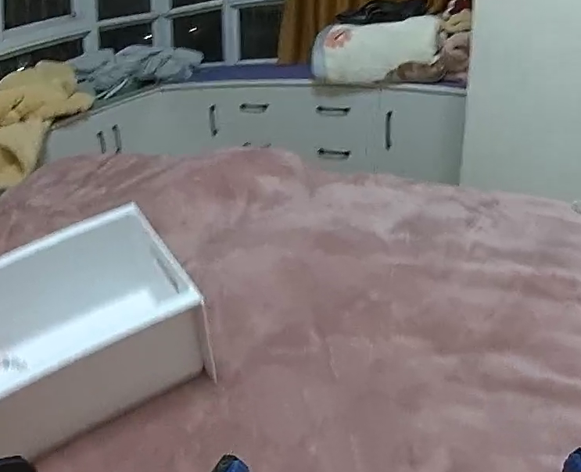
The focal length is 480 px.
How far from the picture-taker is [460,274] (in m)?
0.531

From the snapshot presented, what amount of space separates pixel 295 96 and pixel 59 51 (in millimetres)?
1436

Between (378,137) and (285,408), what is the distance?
1.437 metres

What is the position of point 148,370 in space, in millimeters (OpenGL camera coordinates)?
(-127, -109, -393)

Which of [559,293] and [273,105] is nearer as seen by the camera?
[559,293]

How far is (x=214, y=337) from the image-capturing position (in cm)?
47.8

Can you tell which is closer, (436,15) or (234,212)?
(234,212)

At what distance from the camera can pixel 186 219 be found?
26.46 inches

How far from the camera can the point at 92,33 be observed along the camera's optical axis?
7.739 feet

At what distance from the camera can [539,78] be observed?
1048 mm

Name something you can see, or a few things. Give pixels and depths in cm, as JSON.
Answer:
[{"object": "white tray", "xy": [112, 309], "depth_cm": 51.6}]

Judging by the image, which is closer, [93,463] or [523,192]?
[93,463]

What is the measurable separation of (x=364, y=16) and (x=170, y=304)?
1.524 m

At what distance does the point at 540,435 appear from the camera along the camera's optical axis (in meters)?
0.320

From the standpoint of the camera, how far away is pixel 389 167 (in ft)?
5.645

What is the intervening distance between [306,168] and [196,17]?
7.323 ft

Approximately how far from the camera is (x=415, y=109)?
157.9 cm

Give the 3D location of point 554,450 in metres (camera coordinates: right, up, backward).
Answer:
(0.201, -0.164, -0.303)
